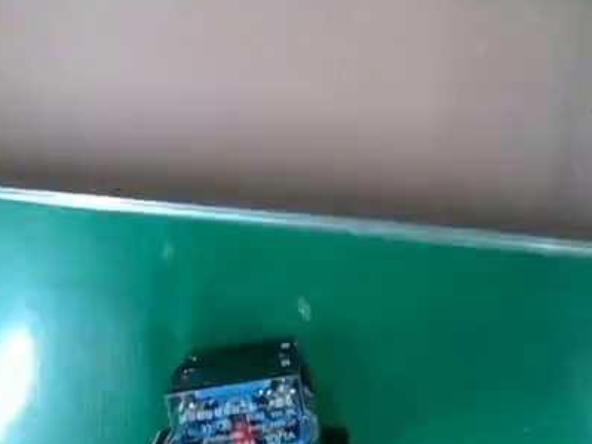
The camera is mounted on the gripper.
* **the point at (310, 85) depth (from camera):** 22.3 centimetres
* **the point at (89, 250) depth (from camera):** 15.9 centimetres
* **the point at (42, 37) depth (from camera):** 22.1 centimetres
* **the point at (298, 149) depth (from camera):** 22.5 centimetres
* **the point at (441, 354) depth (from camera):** 16.4 centimetres
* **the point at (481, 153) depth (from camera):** 22.5 centimetres
